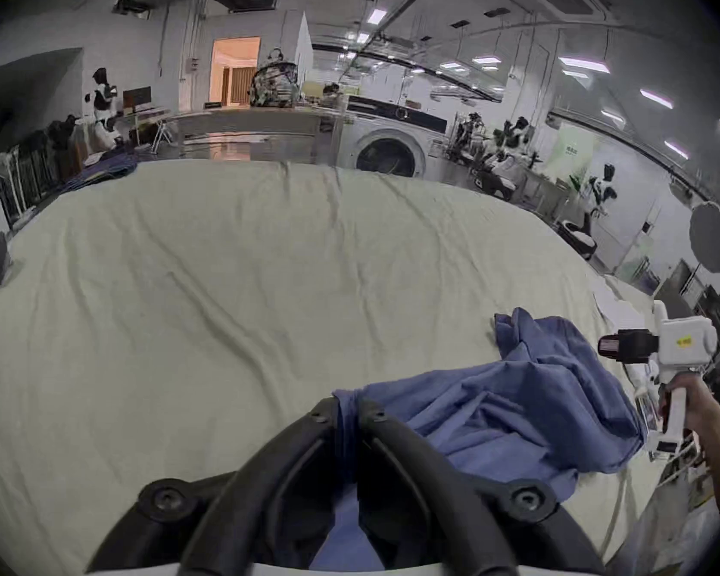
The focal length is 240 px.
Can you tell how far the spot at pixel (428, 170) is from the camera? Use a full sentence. The estimated depth of the spot at pixel (428, 170) from the camera is 136.2 centimeters.
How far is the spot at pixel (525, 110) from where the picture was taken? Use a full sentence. The z-distance from the camera to the spot at pixel (525, 110) is 426.1 centimeters.
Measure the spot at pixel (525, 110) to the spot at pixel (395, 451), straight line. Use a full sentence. From the spot at pixel (525, 110) to the spot at pixel (395, 451) it is 754.4 centimeters.
